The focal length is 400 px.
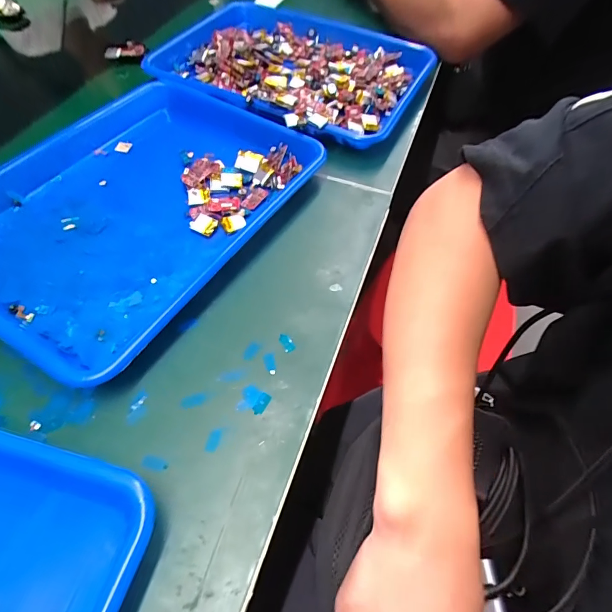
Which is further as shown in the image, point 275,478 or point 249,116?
point 249,116

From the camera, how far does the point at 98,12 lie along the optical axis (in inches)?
44.57

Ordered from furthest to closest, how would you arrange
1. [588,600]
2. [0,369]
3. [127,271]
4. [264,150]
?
[264,150] > [127,271] > [0,369] > [588,600]

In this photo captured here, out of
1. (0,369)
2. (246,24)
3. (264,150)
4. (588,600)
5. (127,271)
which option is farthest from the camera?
(246,24)

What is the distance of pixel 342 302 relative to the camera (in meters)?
0.35

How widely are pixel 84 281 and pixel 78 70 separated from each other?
1386 mm

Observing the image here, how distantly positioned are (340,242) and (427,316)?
0.498 feet

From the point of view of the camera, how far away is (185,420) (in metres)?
0.28

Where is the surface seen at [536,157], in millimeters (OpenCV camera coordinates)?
(135, -87, 233)

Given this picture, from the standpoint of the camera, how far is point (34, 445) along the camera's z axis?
0.24 m

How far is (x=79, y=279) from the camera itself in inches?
13.39

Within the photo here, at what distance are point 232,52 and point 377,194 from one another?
31.4cm

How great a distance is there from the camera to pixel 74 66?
1.32 meters

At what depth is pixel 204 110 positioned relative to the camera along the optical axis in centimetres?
46.5

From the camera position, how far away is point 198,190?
1.323 ft

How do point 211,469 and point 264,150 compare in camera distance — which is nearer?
point 211,469

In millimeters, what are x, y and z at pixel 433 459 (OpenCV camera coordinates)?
(73, 88, 228)

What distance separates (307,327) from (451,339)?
0.12 m

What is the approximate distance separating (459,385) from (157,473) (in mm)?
203

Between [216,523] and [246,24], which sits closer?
[216,523]

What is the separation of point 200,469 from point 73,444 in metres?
0.09

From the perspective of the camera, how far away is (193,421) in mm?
285

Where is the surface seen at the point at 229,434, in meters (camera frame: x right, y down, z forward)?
(-0.054, 0.090, 0.282)
